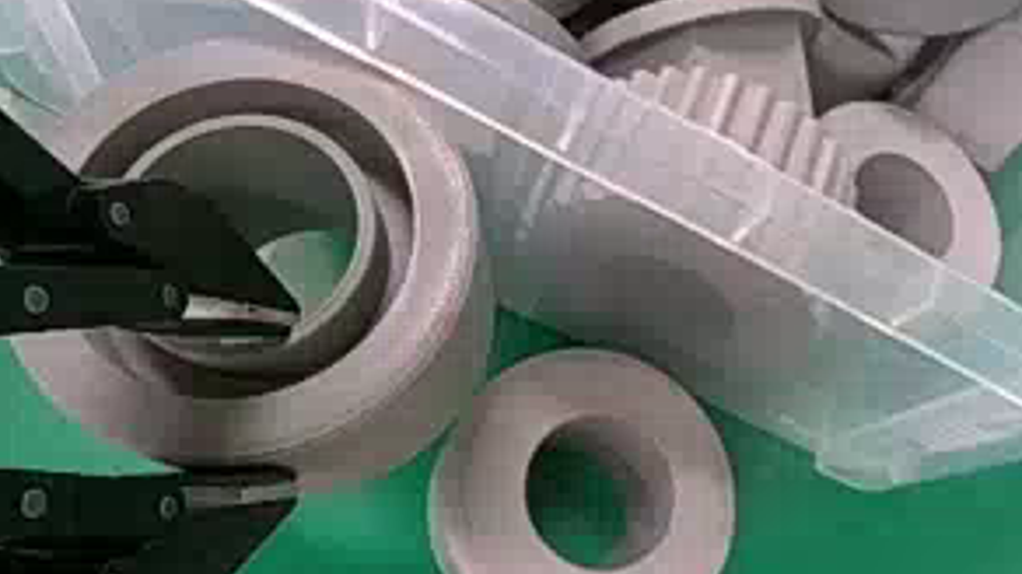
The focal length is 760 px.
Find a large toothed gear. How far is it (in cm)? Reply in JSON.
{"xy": [729, 106], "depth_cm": 21.6}
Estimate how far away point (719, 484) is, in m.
0.250
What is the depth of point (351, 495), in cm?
26.2
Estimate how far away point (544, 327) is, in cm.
29.5
